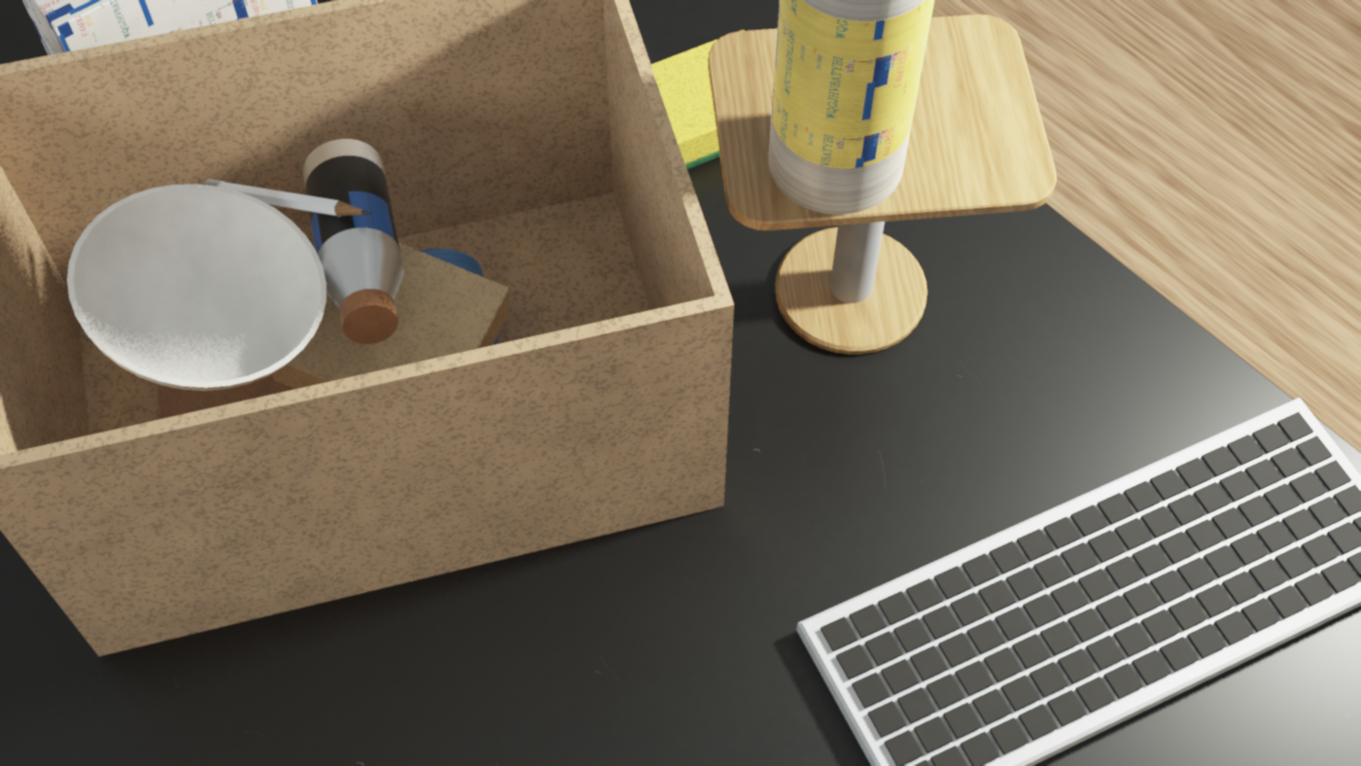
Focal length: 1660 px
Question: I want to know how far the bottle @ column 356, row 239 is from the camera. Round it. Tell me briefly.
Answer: Maybe 0.91m.

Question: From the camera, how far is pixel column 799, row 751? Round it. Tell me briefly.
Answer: Approximately 0.94m.

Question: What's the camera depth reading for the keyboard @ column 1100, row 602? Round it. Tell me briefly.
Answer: Looks like 0.97m.

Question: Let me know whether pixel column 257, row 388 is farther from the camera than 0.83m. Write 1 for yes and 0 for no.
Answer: 1

